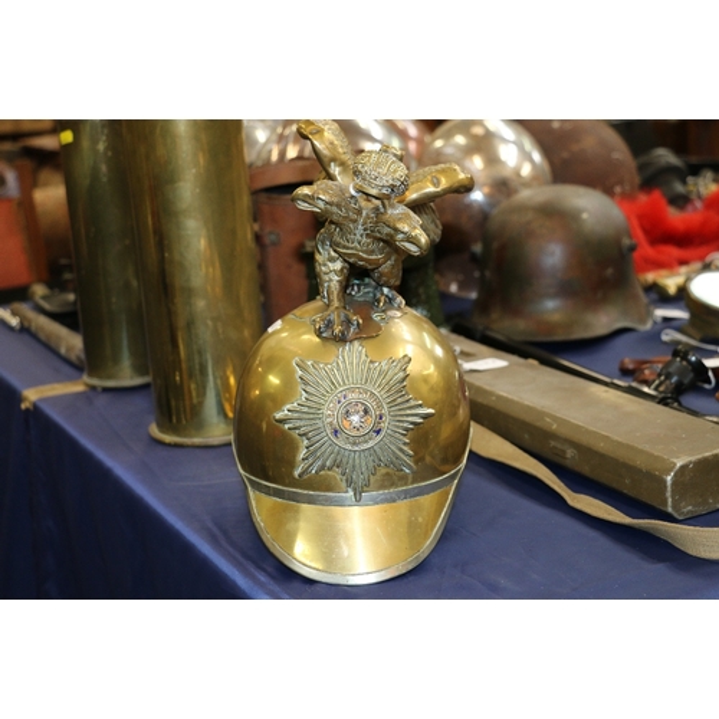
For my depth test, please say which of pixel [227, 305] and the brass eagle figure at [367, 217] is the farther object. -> pixel [227, 305]
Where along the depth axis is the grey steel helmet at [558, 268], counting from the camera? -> 1.99m
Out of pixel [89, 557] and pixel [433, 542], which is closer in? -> pixel [433, 542]
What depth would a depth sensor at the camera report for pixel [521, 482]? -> 1.54m
